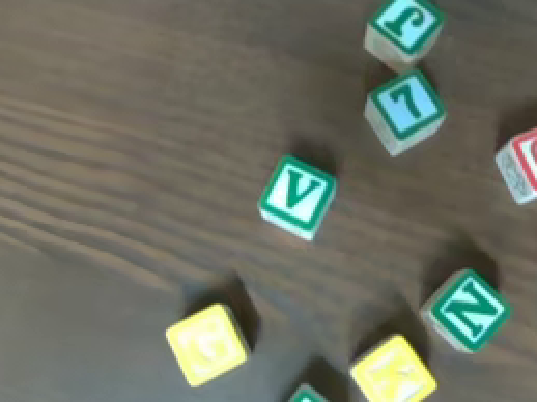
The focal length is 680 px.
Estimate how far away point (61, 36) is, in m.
0.388
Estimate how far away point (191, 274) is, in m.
0.358
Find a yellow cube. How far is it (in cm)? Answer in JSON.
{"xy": [394, 378], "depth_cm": 31.6}
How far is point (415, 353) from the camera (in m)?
0.347
